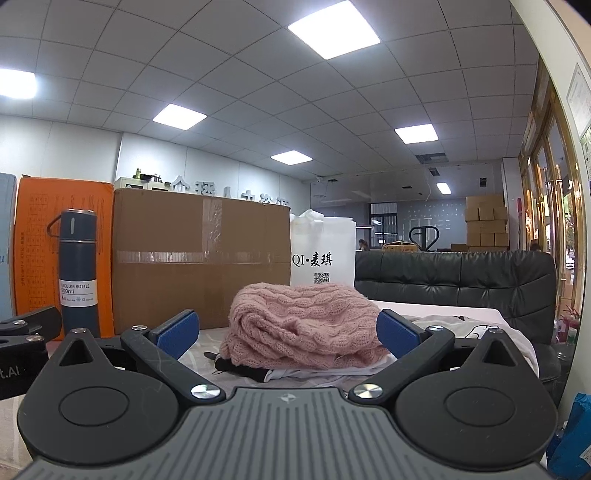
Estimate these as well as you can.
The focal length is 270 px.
Which is the closer of the two, the white bag at x=323, y=255 or the black sofa at x=453, y=280?
The white bag.
From this vantage point, how far off is the surface at x=299, y=206?
6.09 meters.
Determine whether the surface at x=354, y=327 or the surface at x=270, y=22 is closer to the camera.
The surface at x=354, y=327.
What's the depth to the surface at x=204, y=134?
3.79 meters.
how far away is the surface at x=422, y=139 from the camera in this shot
3.51 meters.
Not the pixel distance, the real one: how far is the white bag at x=323, y=255 from the black sofa at x=453, y=280?
1.09 meters.
The surface at x=119, y=325 — depth?
0.42 meters.
What distance separates the surface at x=431, y=180 from the camera?
4.98 meters.
